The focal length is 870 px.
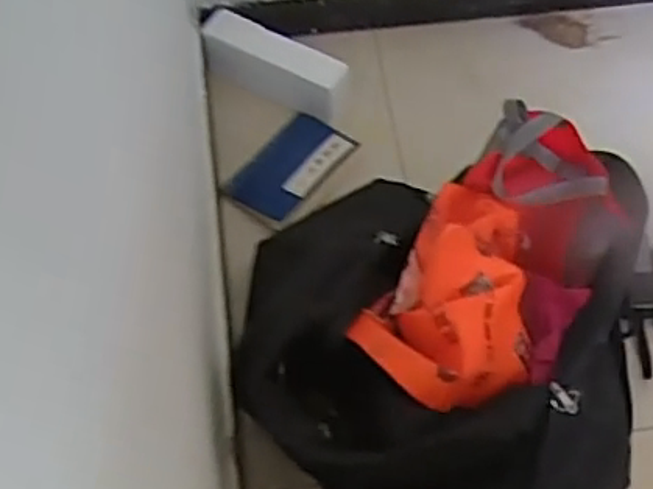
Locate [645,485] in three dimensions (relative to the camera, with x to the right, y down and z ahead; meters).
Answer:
(0.429, 0.324, 1.144)

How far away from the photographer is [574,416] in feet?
3.350

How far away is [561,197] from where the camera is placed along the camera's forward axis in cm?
103.2

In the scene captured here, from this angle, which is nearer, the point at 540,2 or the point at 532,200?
the point at 532,200

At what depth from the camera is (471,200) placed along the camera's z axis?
1.068 metres

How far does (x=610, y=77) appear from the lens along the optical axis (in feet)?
4.917

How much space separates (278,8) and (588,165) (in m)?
0.599

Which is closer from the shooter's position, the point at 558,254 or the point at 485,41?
the point at 558,254

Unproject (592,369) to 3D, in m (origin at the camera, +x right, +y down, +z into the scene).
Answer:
(0.315, 0.149, 1.011)

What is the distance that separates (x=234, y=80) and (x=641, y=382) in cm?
80.8

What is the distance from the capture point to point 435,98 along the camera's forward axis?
156.7 cm

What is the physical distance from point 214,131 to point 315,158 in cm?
18.8

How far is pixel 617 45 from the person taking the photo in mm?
1470

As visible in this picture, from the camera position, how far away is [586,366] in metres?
1.010

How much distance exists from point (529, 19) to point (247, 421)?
2.620ft

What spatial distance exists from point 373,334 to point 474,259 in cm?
14.8

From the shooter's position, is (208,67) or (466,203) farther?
(208,67)

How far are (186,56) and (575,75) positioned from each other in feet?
2.197

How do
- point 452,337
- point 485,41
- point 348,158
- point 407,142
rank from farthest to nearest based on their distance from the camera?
point 407,142, point 485,41, point 348,158, point 452,337

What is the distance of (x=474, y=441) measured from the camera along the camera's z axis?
0.975 metres

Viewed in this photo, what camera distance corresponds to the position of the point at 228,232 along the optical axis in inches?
54.24

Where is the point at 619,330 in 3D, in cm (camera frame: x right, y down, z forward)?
(41.2, 12.2, 120.1)

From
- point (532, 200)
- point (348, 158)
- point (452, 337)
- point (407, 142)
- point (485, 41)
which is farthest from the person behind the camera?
point (407, 142)
